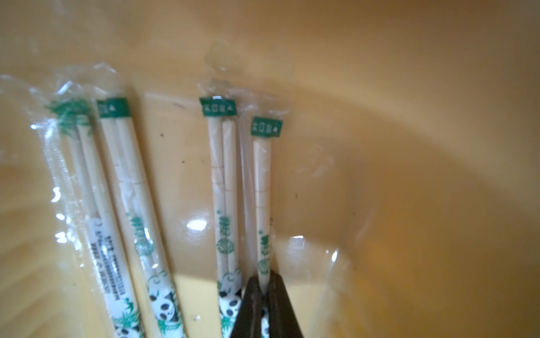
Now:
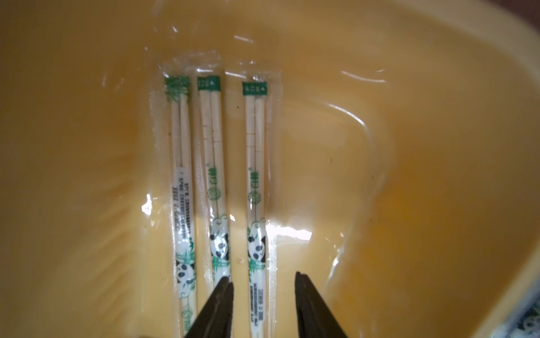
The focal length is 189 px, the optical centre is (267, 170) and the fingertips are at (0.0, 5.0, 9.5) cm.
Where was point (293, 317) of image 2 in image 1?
out of view
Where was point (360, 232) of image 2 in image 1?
[342, 282]
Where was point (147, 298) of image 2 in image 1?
out of view
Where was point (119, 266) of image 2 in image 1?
[44, 333]
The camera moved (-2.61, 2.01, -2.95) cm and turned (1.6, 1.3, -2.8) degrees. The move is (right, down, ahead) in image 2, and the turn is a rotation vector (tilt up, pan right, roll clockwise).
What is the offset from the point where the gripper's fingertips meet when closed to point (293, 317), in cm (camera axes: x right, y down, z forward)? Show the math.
In image 1: out of view, so can't triangulate
Depth: about 14.3 cm
Right of the camera: about 2.0 cm
Down from the camera: about 10.4 cm
From the fingertips = (right, down, depth) - fingertips = (2.0, 10.4, 14.3) - (0.0, 5.0, 9.5) = (2.0, 5.4, 4.8) cm
Is that point where the fingertips would close? no
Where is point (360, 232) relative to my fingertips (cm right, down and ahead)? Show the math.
In image 1: (342, 282)
Lens distortion: small
With the camera's turn undone = (342, 282) rotated by (-1.6, -1.3, 2.8) degrees = (333, 292)
Parallax in y = 292 - 232 = 60 px
Pixels from centre = 292 - 170 = 122 px
Depth = (focal length * move down - pixels from centre * move ahead) / parallax = (189 * 2.01 - 122 * (-2.95)) / 60 = (379.89 - (-359.9)) / 60 = 739.79 / 60 = 12.3 cm
Right of the camera: about 6.1 cm
Down from the camera: about 3.8 cm
From the fingertips = (right, down, depth) - fingertips = (6.1, 3.8, 12.3) - (0.0, 5.0, 9.5) = (6.1, -1.2, 2.8) cm
Is that point where the fingertips would close? no
